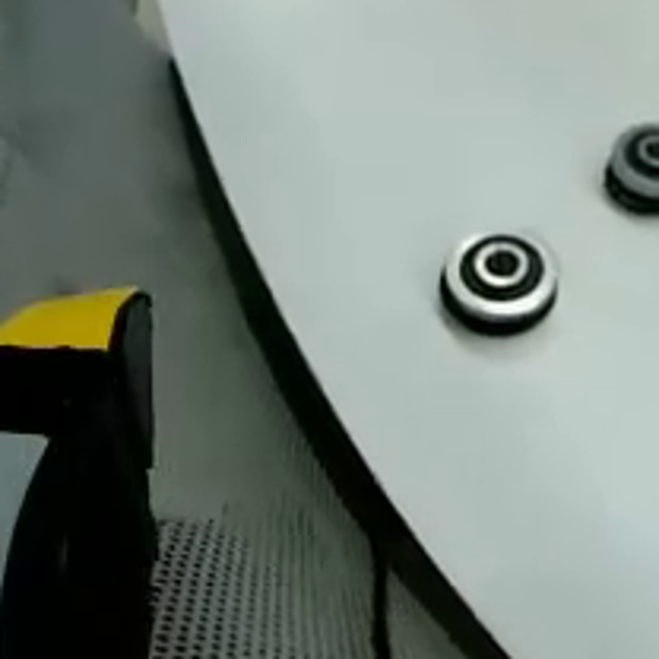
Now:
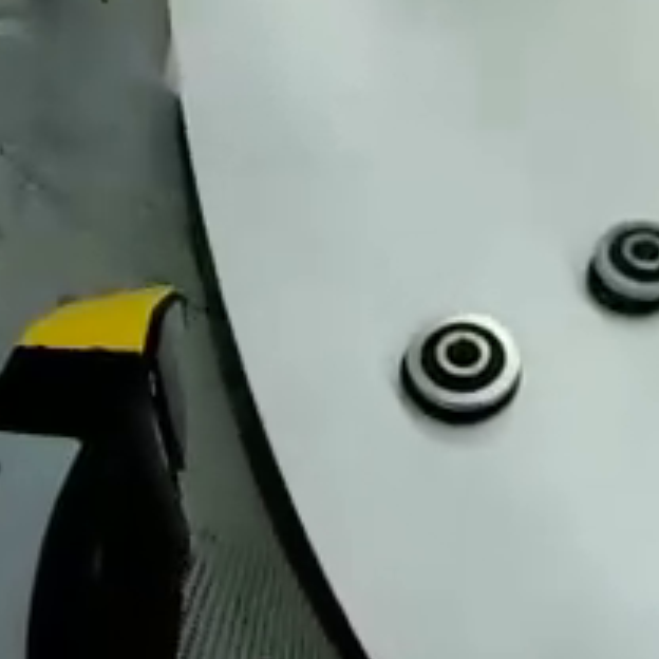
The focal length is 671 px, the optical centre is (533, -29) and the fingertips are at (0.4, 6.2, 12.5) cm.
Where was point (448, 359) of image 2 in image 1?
[487, 270]
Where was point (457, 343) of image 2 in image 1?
[495, 255]
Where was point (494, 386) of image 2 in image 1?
[535, 294]
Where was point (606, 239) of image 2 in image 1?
[621, 141]
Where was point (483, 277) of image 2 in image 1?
[499, 188]
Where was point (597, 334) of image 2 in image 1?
[619, 234]
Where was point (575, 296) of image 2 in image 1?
[593, 197]
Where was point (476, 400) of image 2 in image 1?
[518, 310]
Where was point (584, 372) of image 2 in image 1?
[611, 274]
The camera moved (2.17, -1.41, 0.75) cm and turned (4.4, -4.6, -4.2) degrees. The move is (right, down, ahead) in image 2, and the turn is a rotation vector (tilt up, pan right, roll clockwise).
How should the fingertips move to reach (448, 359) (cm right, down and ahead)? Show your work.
Same point in image 1: (487, 270)
Lens distortion: too large to triangulate
Depth ≈ 20.8 cm
Right of the camera ≈ -3.0 cm
Down from the camera ≈ 13.8 cm
From the fingertips = (right, down, depth) − fingertips = (-3.0, 13.8, 20.8) − (0.4, 6.2, 12.5) = (-3.4, 7.6, 8.3) cm
If I closed now, would that point be between the fingertips? no
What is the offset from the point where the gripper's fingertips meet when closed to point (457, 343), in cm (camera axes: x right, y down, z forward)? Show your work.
Same point in image 1: (495, 255)
Lens distortion: significant, but it mostly cancels in the depth
Without the rotation = (495, 255) rotated by (-4.4, 4.6, 4.2) degrees = (525, 315)
Parallax in x = 525 − 457 = 68 px
Pixels from centre = 525 − 533 = -8 px
Depth = (focal length × move right − pixels from centre × move ahead) / parallax = (671 × 2.17 − (-8) × 0.75) / 68 = (1456.07 − (-6)) / 68 = 1462.07 / 68 = 21.5 cm
Right of the camera ≈ -2.8 cm
Down from the camera ≈ 13.4 cm
From the fingertips = (right, down, depth) − fingertips = (-2.8, 13.4, 21.5) − (0.4, 6.2, 12.5) = (-3.2, 7.2, 9.0) cm
If I closed now, would that point be between the fingertips? no
